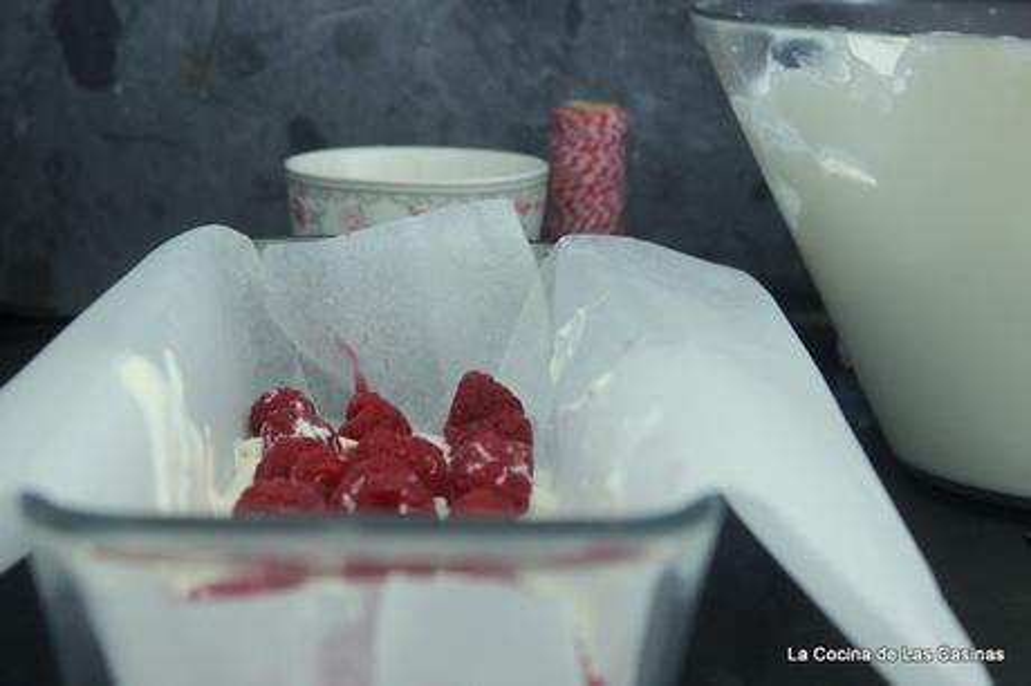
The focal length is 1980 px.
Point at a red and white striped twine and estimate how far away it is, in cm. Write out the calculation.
Location: (586, 169)
Opposite edges: (581, 232), (592, 104)
Size in the image = √((592 − 581)² + (232 − 104)²) = 128 px
True size ≈ 5.2 cm
Depth = focal length × true size ÷ size in the image = 1980 × 5.2 ÷ 128 = 80.4 cm
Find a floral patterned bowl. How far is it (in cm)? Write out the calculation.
Location: (406, 184)
Opposite edges: (288, 189), (545, 178)
Size in the image = √((545 − 288)² + (189 − 178)²) = 257 px
True size ≈ 9.7 cm
Depth = focal length × true size ÷ size in the image = 1980 × 9.7 ÷ 257 = 74.7 cm
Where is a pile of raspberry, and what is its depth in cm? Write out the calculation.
Location: (391, 456)
Opposite edges: (258, 462), (532, 453)
Size in the image = √((532 − 258)² + (462 − 453)²) = 274 px
True size ≈ 7.7 cm
Depth = focal length × true size ÷ size in the image = 1980 × 7.7 ÷ 274 = 55.6 cm
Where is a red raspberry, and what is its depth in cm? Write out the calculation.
Location: (382, 487)
Opposite edges: (337, 487), (431, 494)
Size in the image = √((431 − 337)² + (494 − 487)²) = 94 px
True size ≈ 2.5 cm
Depth = focal length × true size ÷ size in the image = 1980 × 2.5 ÷ 94 = 52.7 cm
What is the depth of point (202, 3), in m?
0.823
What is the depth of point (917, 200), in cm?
61.5
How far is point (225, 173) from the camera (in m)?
0.850
